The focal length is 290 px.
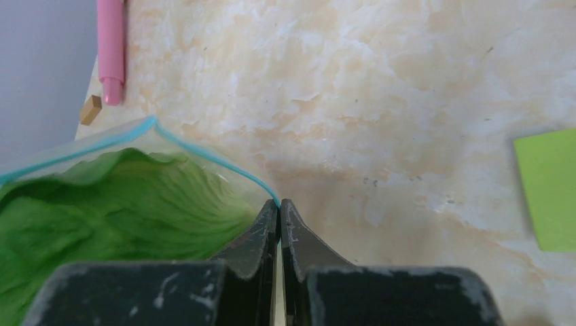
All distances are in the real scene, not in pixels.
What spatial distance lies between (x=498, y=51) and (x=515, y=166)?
0.219 ft

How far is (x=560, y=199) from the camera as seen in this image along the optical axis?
0.433ft

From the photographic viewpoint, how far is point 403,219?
185 mm

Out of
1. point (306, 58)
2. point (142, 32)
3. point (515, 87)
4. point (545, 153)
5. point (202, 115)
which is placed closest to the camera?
point (545, 153)

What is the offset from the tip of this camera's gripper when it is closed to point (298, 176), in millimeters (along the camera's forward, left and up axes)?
(85, -12, 11)

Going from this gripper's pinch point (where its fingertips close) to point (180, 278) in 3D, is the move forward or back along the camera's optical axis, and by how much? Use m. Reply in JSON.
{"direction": "back", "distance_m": 0.117}

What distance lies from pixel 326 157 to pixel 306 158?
18 mm

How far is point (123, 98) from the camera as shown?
42.7 cm

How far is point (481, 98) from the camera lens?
0.551 feet

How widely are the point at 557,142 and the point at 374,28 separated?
0.437 ft

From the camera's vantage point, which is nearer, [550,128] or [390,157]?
[550,128]

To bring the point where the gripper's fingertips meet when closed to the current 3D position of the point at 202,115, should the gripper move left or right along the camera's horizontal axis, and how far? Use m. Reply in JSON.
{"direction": "left", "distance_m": 0.089}

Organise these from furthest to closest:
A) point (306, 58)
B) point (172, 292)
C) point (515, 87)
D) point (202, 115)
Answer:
point (202, 115)
point (306, 58)
point (515, 87)
point (172, 292)

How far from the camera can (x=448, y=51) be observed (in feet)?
0.596

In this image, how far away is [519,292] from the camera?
0.148m

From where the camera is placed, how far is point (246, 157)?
0.883ft

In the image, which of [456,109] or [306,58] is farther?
[306,58]

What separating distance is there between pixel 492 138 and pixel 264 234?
0.144 metres

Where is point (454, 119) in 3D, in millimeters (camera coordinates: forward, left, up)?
(175, -100, 28)

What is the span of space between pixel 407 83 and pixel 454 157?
57 mm

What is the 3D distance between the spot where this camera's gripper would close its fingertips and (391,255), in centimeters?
8.7

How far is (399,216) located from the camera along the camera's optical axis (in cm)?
18.7

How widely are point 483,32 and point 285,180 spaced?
0.164m

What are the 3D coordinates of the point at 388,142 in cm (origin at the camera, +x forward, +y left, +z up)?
(19.6, -6.7, 1.5)

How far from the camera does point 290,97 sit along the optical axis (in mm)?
249

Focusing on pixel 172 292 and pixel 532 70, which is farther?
pixel 532 70

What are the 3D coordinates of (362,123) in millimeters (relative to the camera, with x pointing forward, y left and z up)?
(209, -53, 29)
